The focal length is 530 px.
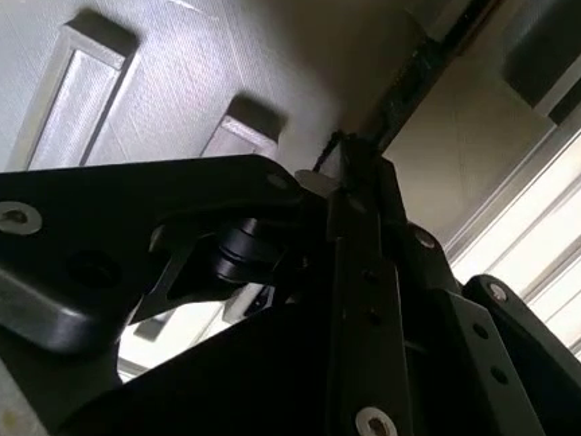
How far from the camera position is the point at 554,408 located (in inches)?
3.51

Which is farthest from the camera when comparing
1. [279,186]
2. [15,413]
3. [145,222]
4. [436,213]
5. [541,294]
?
[541,294]

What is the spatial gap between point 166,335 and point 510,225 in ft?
0.467

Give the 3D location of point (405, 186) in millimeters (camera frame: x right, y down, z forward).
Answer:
(38, -11, 174)

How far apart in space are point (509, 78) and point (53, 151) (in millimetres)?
138

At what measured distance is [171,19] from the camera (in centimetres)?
14.8

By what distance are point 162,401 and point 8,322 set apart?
0.022 metres

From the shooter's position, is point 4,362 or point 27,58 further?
point 27,58

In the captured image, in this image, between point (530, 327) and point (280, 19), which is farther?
point (280, 19)

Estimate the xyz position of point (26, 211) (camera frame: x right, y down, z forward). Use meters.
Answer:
(-0.037, -0.001, 0.077)

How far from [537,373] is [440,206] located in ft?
0.293

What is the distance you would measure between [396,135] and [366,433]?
0.372 feet

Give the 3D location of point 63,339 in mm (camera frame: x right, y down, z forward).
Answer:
(-28, 15, 68)

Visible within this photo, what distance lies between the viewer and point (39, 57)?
15.5cm

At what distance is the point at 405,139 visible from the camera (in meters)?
0.164

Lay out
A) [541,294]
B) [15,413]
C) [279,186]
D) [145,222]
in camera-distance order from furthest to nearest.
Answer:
[541,294], [279,186], [145,222], [15,413]

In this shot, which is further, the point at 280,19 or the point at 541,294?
the point at 541,294

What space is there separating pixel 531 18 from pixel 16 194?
13.6cm

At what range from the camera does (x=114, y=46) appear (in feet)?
0.478

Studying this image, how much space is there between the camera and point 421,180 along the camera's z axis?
0.172m

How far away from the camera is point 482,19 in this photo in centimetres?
12.3

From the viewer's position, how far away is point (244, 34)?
149mm

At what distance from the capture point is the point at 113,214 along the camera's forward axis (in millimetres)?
84
